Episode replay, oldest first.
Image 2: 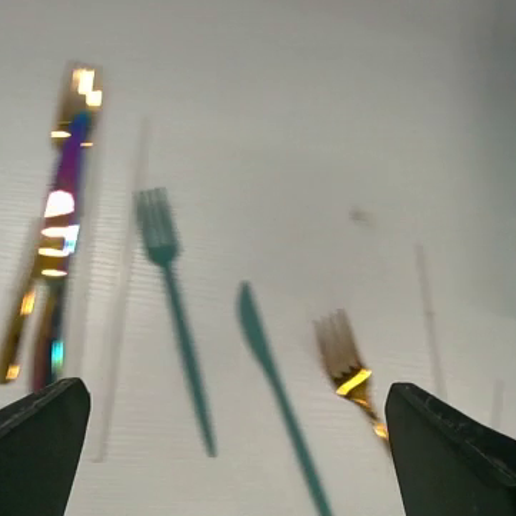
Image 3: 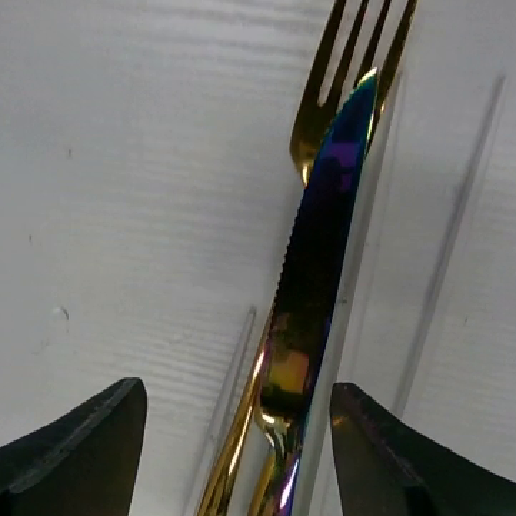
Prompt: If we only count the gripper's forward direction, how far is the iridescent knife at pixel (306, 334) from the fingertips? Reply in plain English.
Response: Along the tool axis, the iridescent knife at pixel (306, 334) sits beyond the tool tip by 3.2 cm.

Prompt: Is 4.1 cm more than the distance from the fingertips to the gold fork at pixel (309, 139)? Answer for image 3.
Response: nope

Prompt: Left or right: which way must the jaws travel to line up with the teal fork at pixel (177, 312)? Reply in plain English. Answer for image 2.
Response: To reach the teal fork at pixel (177, 312), the hand has to go left.

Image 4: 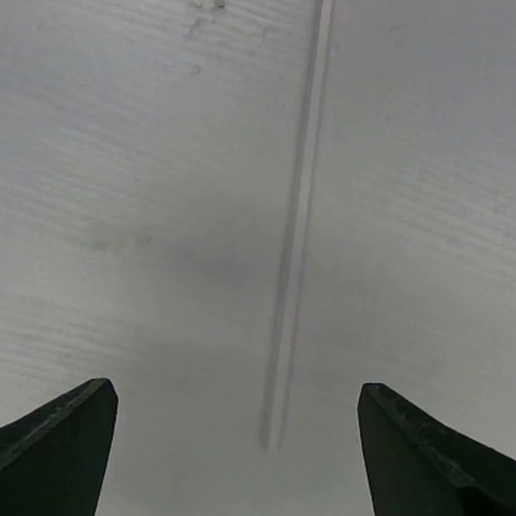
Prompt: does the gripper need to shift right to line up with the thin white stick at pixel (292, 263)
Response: yep

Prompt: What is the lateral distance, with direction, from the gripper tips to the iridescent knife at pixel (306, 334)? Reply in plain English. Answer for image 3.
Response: The left/right gap between the gripper fingers and the iridescent knife at pixel (306, 334) measures 2.2 cm to the right.

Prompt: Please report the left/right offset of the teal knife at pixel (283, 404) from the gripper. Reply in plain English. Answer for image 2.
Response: To be in line with the teal knife at pixel (283, 404), the fingertips should slide 2.3 cm to the right.

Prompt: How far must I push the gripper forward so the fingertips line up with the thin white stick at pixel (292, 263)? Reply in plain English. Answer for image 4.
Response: Looking down the gripper's axis, the fingertips are behind the thin white stick at pixel (292, 263) by 7.0 cm.

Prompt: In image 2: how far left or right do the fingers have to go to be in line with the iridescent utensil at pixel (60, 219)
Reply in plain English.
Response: The left-right offset of the iridescent utensil at pixel (60, 219) with respect to the end effector is 12.3 cm to the left.

